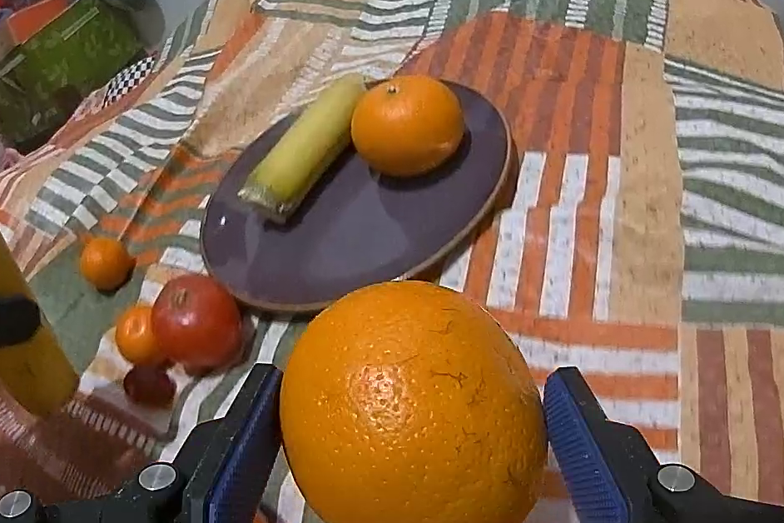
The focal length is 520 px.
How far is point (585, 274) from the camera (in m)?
0.23
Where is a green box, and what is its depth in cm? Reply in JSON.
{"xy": [53, 58], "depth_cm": 115.9}
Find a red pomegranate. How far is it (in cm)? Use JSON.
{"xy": [196, 321], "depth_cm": 22.3}
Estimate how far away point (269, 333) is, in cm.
24.7
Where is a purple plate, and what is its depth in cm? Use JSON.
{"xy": [344, 233], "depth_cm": 28.3}
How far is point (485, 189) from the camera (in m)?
0.25
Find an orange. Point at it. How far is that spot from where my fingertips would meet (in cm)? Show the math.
Where the fingertips would meet: at (417, 393), depth ≈ 12.9 cm
Orange: at (407, 125), depth ≈ 27.0 cm
Forward = object depth − fingertip depth = 27.0 − 12.9 = 14.1 cm
Right of the fingertips ≈ -0.4 cm
Down from the fingertips ≈ -10.4 cm
Distance = √(forward² + right² + down²) = √(14.1² + (-0.4)² + (-10.4)²) = 17.5 cm
